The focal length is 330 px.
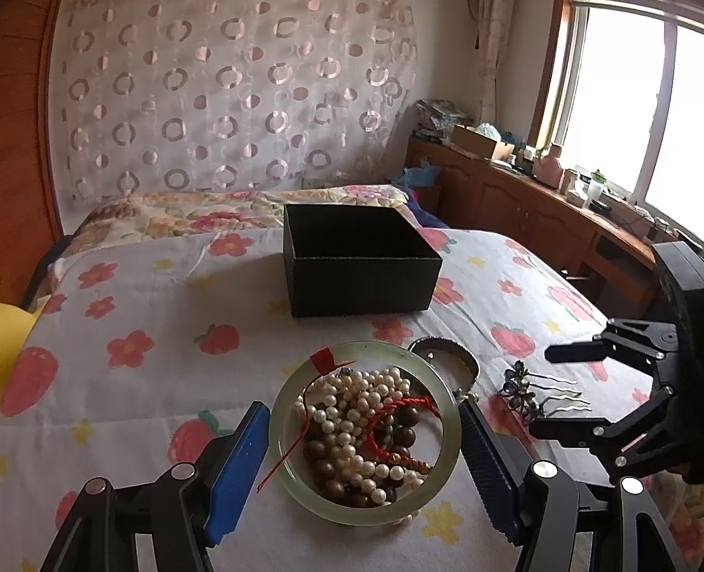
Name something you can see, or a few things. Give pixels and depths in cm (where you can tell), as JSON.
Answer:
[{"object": "pearls", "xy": [360, 401], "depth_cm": 18.1}, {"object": "hairpin", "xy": [524, 391], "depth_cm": 21.9}, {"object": "cuff", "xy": [450, 346], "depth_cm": 25.7}, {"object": "circle-patterned curtain", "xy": [232, 93], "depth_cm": 161.7}, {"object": "box", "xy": [360, 284], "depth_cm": 26.7}, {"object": "pale green bangle", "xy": [280, 438]}]

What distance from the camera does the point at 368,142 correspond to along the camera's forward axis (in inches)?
82.62

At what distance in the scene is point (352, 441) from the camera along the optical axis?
0.550ft

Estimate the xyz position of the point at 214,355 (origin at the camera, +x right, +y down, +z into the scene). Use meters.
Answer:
(-0.104, 0.050, 0.225)

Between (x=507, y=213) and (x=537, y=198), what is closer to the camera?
(x=537, y=198)

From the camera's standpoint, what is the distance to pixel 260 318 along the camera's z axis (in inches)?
10.51

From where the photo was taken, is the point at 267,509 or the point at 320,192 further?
the point at 320,192

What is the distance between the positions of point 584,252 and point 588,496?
144.3cm

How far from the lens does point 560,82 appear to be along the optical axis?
145.1 cm

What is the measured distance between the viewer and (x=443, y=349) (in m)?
0.261

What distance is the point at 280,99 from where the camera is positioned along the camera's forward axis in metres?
1.754

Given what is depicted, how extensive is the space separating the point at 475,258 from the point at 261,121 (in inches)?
72.14

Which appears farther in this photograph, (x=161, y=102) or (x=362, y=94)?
(x=362, y=94)

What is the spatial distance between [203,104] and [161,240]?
5.622ft

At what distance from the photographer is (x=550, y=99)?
152.2cm

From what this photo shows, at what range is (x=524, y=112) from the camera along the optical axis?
170.1 centimetres

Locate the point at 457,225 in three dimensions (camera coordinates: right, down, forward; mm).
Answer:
(633, -375, 1881)

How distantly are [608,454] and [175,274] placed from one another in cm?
39.3
